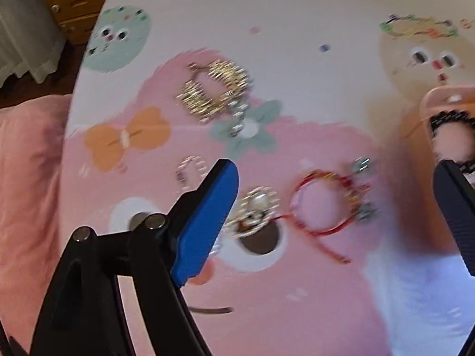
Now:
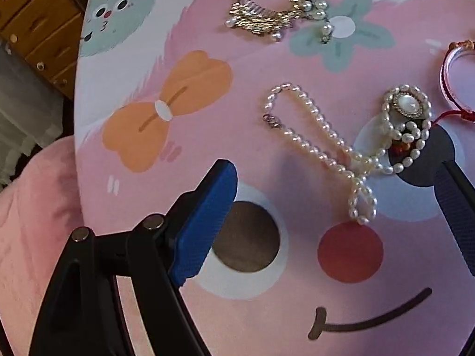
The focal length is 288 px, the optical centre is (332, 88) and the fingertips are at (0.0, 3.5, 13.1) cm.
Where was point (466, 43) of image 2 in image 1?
[327, 173]
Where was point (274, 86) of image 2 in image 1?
[190, 155]
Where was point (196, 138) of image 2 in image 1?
[138, 166]
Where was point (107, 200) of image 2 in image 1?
[78, 179]
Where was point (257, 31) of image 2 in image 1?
[194, 111]
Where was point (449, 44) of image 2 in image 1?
[313, 170]
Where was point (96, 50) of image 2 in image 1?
[95, 67]
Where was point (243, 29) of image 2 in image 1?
[186, 106]
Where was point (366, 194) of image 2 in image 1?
[215, 241]
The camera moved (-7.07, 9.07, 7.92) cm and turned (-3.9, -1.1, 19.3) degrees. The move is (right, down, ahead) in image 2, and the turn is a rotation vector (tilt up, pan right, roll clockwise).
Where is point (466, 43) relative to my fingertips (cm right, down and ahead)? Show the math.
Same point in image 1: (327, 173)
Lens distortion: too large to triangulate
Estimated depth ≈ 19.0 cm
Right of the camera ≈ 9.7 cm
Down from the camera ≈ -3.2 cm
Offset = (right, down, depth) - fingertips = (9.7, -3.2, 19.0) - (0.0, 3.5, 13.1) = (9.7, -6.7, 5.9) cm
If I closed now, would that point be between the fingertips? no
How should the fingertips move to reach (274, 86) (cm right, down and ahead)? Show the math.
Same point in image 1: (190, 155)
Lens distortion: too large to triangulate
Estimated depth ≈ 18.1 cm
Right of the camera = (x - centre x) · depth / focal length = (274 - 332) · 18.1 / 288 = -3.6 cm
Down from the camera = (y - centre y) · depth / focal length = (86 - 88) · 18.1 / 288 = -0.1 cm
Offset = (right, down, depth) - fingertips = (-3.6, -0.1, 18.1) - (0.0, 3.5, 13.1) = (-3.6, -3.6, 5.0) cm
If I closed now, would that point be between the fingertips? no
